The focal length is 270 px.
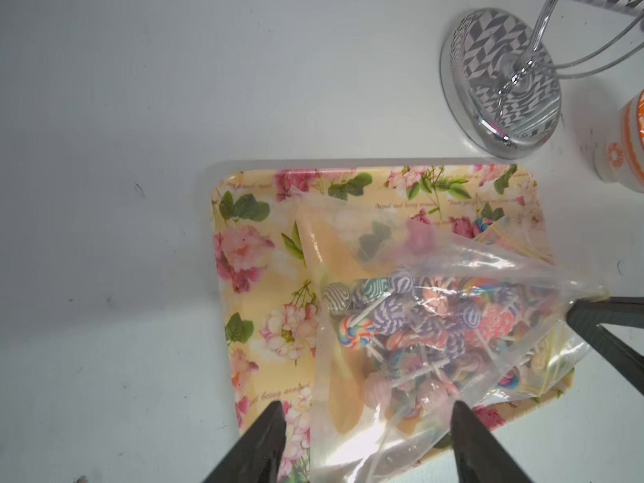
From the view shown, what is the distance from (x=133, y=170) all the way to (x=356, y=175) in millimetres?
162

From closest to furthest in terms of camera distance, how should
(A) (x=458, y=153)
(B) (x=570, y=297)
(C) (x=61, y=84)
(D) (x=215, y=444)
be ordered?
1. (B) (x=570, y=297)
2. (D) (x=215, y=444)
3. (C) (x=61, y=84)
4. (A) (x=458, y=153)

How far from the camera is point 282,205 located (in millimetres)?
216

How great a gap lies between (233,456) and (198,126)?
21.4cm

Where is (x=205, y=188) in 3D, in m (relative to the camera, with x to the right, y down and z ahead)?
(-0.085, -0.037, 0.211)

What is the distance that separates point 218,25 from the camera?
0.783 ft

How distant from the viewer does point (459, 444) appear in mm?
75

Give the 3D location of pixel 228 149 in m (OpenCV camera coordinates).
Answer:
(-0.072, -0.067, 0.221)

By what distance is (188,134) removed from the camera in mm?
216

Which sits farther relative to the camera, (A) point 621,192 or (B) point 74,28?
(A) point 621,192

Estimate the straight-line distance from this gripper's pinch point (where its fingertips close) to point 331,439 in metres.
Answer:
0.114

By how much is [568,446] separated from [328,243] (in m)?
0.313

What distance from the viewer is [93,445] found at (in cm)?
17.0

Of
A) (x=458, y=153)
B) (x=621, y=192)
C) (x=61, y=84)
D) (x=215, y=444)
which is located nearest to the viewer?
(x=215, y=444)

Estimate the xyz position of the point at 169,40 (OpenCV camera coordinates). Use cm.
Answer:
(-11.7, -14.6, 22.7)

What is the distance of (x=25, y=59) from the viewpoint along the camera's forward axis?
202mm

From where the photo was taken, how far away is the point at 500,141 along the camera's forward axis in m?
0.258

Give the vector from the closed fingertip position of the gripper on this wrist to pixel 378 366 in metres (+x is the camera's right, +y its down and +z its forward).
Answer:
(0.030, 0.026, 0.084)

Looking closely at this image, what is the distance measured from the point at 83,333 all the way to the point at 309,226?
15.4cm

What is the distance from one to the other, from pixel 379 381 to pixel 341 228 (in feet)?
0.352

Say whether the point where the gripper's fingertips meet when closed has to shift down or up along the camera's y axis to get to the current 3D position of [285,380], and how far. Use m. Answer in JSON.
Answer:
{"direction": "down", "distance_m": 0.040}

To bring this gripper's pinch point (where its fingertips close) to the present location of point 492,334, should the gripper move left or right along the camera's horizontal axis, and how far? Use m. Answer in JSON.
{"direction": "right", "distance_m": 0.109}

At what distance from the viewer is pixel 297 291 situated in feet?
0.682

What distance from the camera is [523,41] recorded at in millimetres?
271

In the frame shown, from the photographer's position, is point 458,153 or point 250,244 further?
point 458,153

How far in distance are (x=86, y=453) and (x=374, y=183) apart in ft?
0.831
